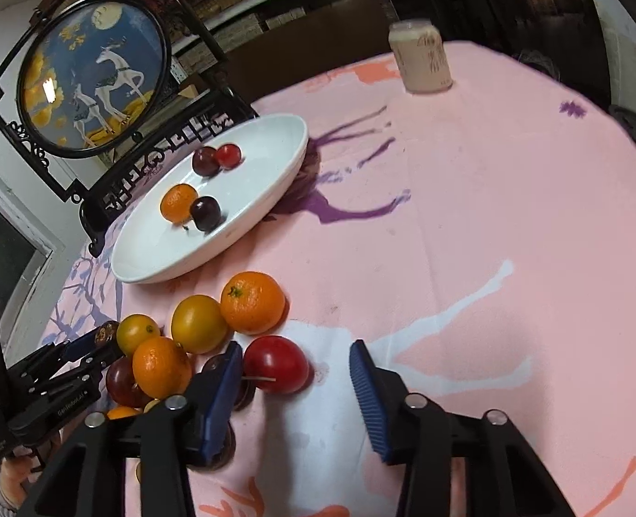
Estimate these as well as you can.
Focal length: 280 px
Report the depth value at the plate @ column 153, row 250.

I'd estimate 27.7 centimetres.

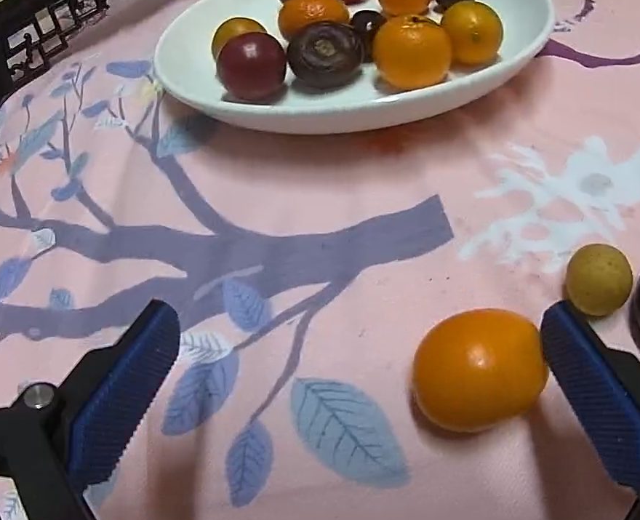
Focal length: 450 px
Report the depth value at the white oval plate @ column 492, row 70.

I'd estimate 16.7 centimetres.

